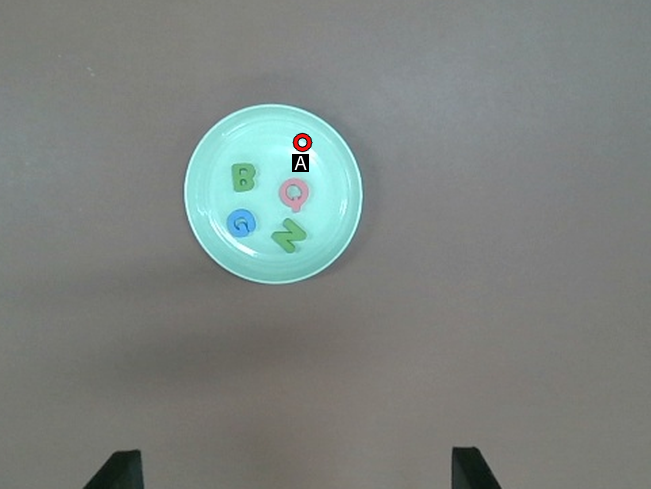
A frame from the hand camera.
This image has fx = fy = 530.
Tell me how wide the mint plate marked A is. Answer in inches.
7.8 inches
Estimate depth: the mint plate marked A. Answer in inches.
23.3 inches
